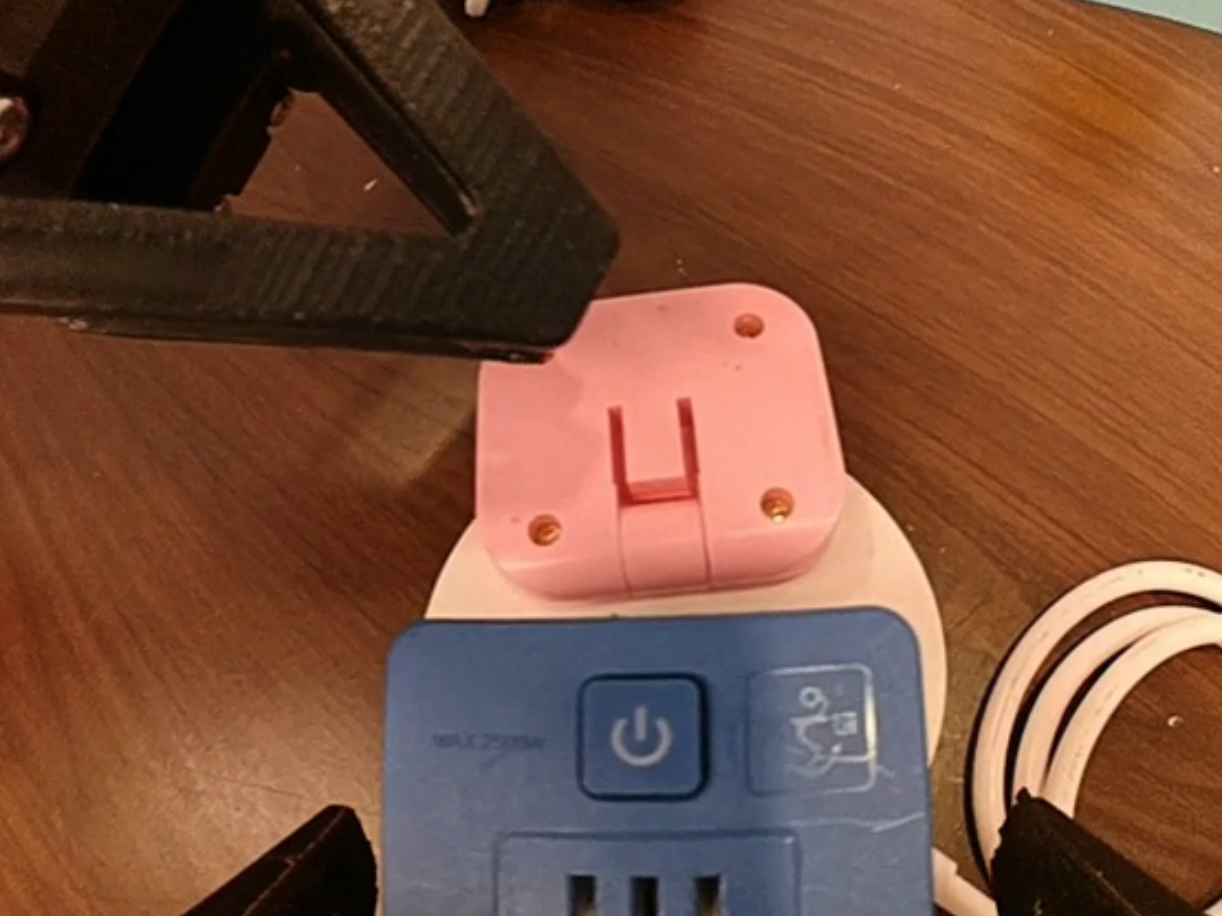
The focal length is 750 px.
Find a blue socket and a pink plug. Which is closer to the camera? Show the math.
Blue socket: pixel (652, 820), depth ≈ 6.9 cm
Pink plug: pixel (652, 434), depth ≈ 13.3 cm
Compare the depths: 6.9 < 13.3
Closer to the camera: blue socket
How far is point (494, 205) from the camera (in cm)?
7.2
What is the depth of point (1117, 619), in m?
0.151
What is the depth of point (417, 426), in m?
0.189
